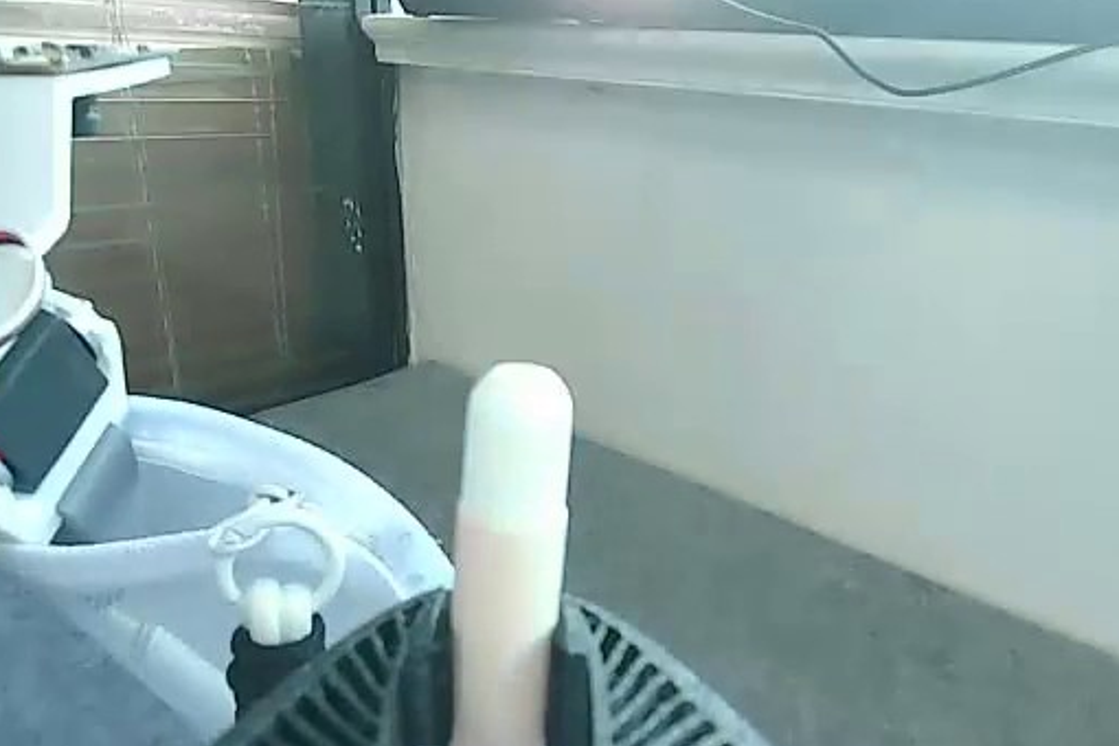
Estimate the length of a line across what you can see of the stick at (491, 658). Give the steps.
Physical span: about 1.1 cm
Endpoints: (455, 657), (550, 662)
Span in pixels = sqrt((550 - 455)^2 + (662 - 657)^2) = 95 px
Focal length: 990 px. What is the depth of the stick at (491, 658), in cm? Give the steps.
Depth = focal length * physical span / span in pixels = 990 * 1.1 / 95 = 11.5 cm
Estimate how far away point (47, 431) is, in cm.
20.1
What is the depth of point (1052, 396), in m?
0.463
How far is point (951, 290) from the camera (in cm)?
48.3
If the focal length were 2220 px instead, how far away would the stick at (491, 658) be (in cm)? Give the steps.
Depth = focal length * physical span / span in pixels = 2220 * 1.1 / 95 = 25.7 cm
